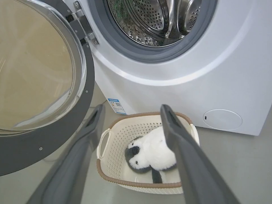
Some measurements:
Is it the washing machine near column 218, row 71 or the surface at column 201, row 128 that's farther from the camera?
The surface at column 201, row 128
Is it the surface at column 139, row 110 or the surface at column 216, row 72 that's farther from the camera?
The surface at column 139, row 110
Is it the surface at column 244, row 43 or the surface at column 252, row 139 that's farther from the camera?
The surface at column 252, row 139
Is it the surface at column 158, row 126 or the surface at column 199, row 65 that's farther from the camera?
The surface at column 158, row 126
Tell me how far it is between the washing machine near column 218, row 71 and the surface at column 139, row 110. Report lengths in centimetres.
36.3 cm
